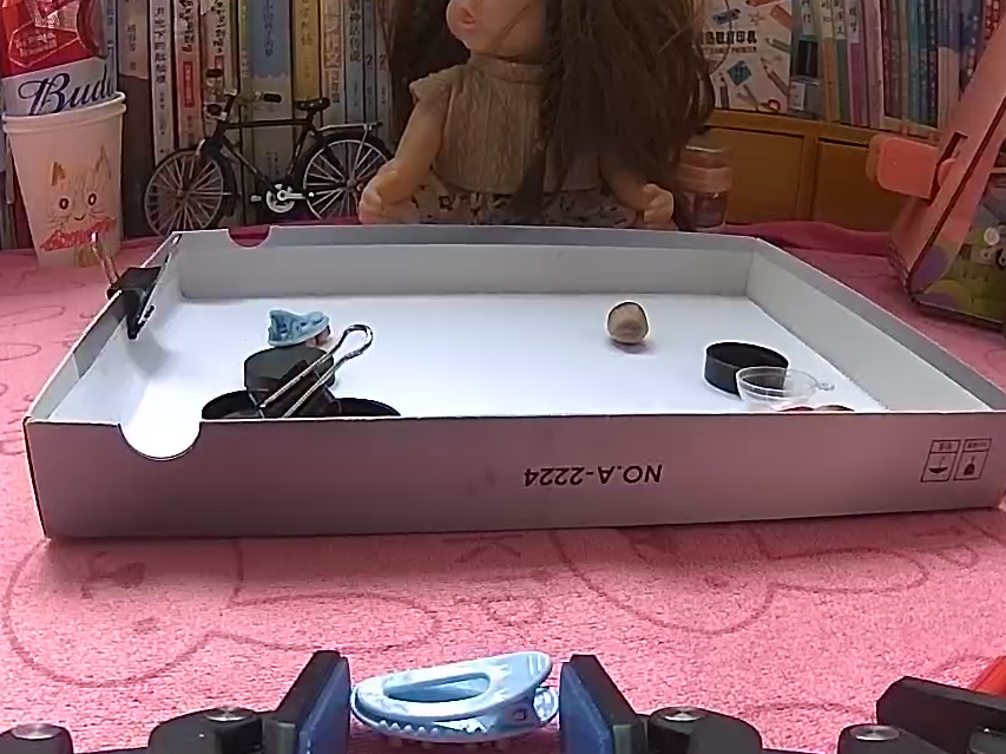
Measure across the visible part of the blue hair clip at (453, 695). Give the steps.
True span ≈ 1.5 cm
Opposite edges: (449, 663), (461, 742)
Span in pixels = √((461 − 449)² + (742 − 663)²) = 80 px
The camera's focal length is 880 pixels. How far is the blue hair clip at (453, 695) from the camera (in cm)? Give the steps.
Depth = focal length × true span / span in pixels = 880 × 1.5 / 80 = 16.5 cm
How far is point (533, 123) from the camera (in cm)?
47.5
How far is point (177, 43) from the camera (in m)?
0.519
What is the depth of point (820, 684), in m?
0.185
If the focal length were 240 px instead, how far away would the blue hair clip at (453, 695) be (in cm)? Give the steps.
Depth = focal length × true span / span in pixels = 240 × 1.5 / 80 = 4.5 cm
